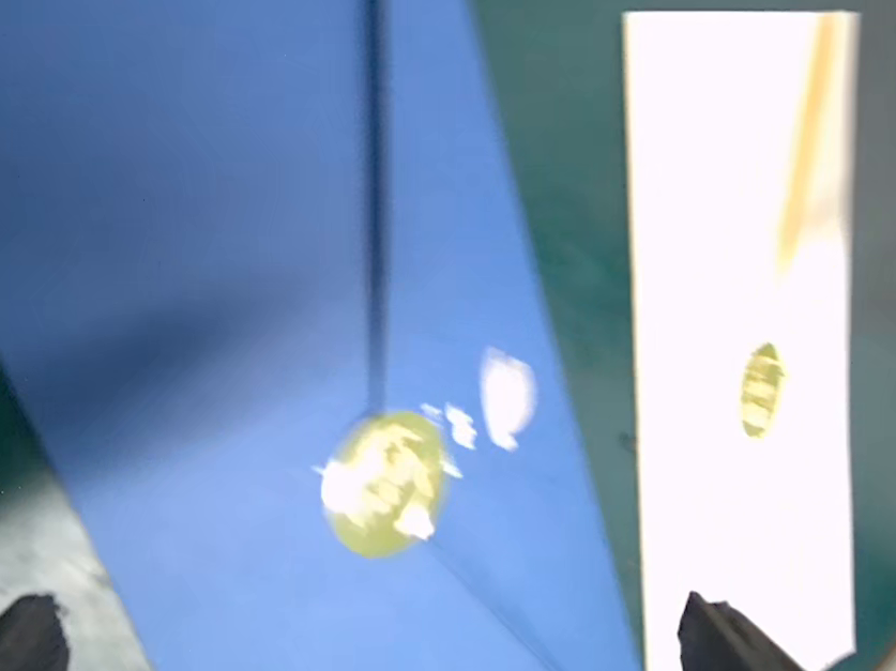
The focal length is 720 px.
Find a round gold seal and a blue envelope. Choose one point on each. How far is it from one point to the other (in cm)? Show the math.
Round gold seal: pixel (383, 483), depth ≈ 15.7 cm
Blue envelope: pixel (249, 237), depth ≈ 13.6 cm
Offset in the image plane ≈ 5.6 cm
Depth offset = 15.7 - 13.6 = 2.1 cm
Straight-line distance = sqrt(offset in the image plane^2 + depth offset^2) = sqrt(5.6^2 + 2.1^2) = 6.0 cm
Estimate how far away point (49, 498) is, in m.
0.121
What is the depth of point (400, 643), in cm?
16.3
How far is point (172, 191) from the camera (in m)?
0.128
